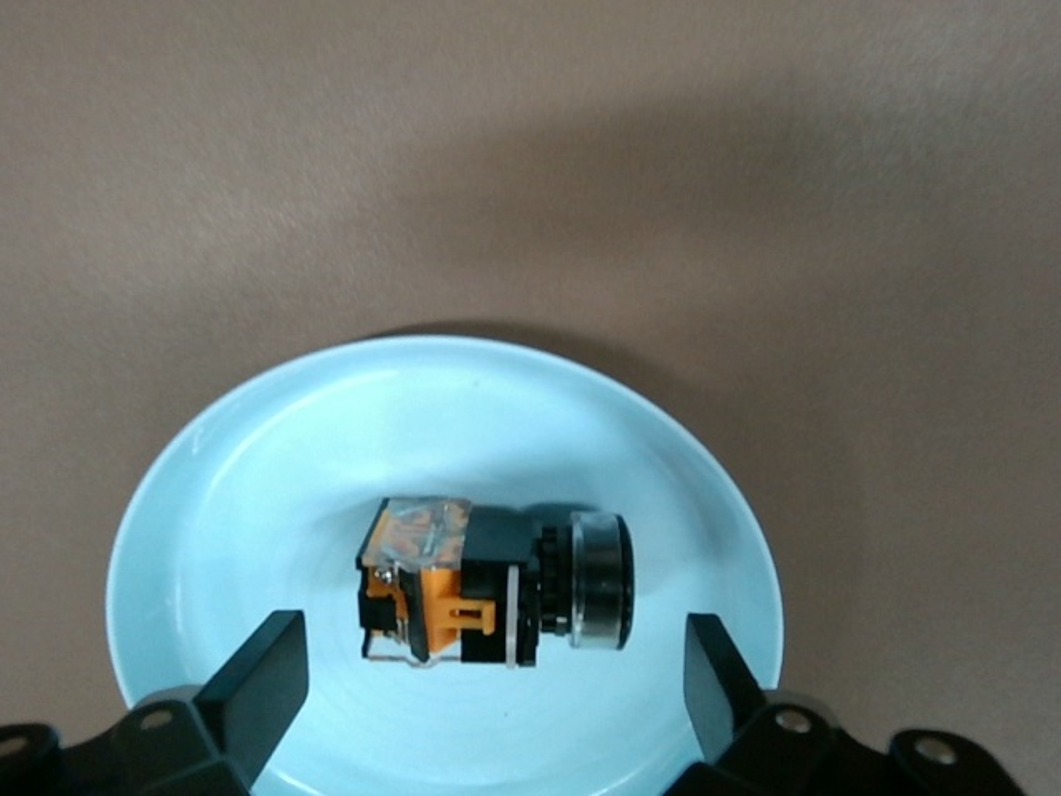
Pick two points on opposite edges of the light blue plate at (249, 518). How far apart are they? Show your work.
True span ≈ 17.3 cm
Edges: (111, 566), (771, 566)
Span in the image = 771 − 111 = 660 px
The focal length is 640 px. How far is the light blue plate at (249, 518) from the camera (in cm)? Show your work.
Distance = focal length × true span / span in the image = 640 × 17.3 / 660 = 16.8 cm
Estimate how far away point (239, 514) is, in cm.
17.8
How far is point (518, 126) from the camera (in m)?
0.15
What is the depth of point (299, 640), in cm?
14.8
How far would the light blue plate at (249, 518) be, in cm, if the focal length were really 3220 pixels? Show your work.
Distance = focal length × true span / span in the image = 3220 × 17.3 / 660 = 84.4 cm
